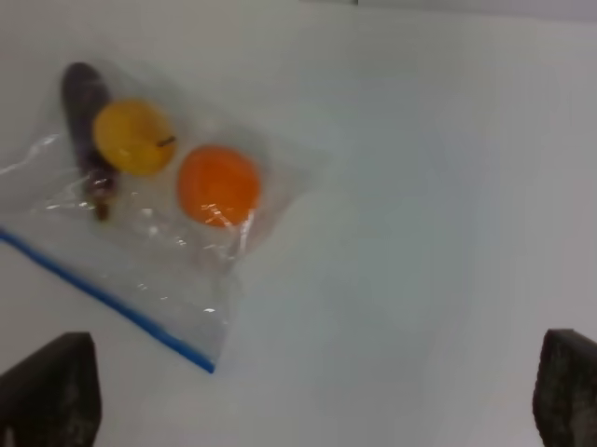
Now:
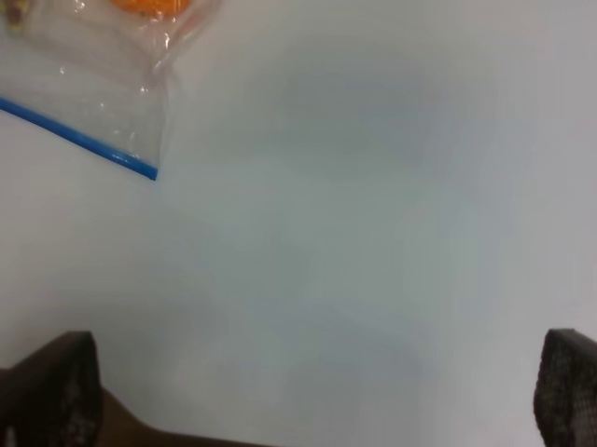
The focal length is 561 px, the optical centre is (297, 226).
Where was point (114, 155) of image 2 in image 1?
[176, 344]
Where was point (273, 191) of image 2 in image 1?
[307, 399]
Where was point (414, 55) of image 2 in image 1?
[435, 285]
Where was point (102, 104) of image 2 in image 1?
[169, 297]
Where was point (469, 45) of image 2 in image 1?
[483, 281]
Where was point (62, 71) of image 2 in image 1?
[139, 263]
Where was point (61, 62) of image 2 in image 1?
[138, 255]
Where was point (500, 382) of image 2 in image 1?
out of view
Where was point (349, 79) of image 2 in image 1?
[378, 300]
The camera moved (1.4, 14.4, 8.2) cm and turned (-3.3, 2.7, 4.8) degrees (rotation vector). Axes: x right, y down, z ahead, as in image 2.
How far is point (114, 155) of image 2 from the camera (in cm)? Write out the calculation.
In image 1: (176, 344)
Lens distortion: small
With the camera's turn undone = (176, 344) rotated by (3.3, -2.7, -4.8) degrees = (159, 323)
Parallax in y = 323 − 155 = 168 px
Pixels from centre = 323 − 226 = 97 px
Depth = (focal length × move down − pixels from centre × move ahead) ÷ parallax = (561 × 14.4 − 97 × 8.2) ÷ 168 = (8078.4 − 795.4) ÷ 168 = 7283 ÷ 168 = 43.4 cm
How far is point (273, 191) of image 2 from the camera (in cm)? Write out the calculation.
In image 1: (307, 399)
Lens distortion: small
With the camera's turn undone = (307, 399) rotated by (3.3, -2.7, -4.8) degrees = (294, 364)
Parallax in y = 364 − 191 = 173 px
Pixels from centre = 364 − 226 = 138 px
Depth = (focal length × move down − pixels from centre × move ahead) ÷ parallax = (561 × 14.4 − 138 × 8.2) ÷ 173 = (8078.4 − 1131.6) ÷ 173 = 6946.8 ÷ 173 = 40.2 cm
